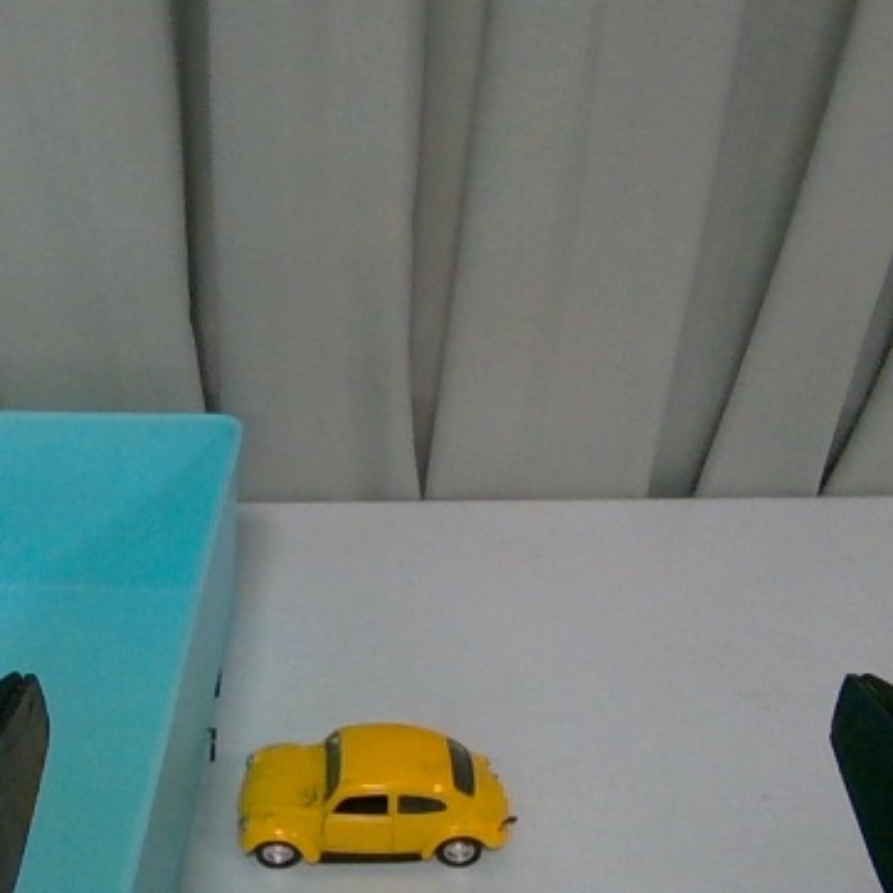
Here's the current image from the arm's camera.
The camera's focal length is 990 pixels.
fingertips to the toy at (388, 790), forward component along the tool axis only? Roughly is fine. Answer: 0.17 m
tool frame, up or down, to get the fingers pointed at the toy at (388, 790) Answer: down
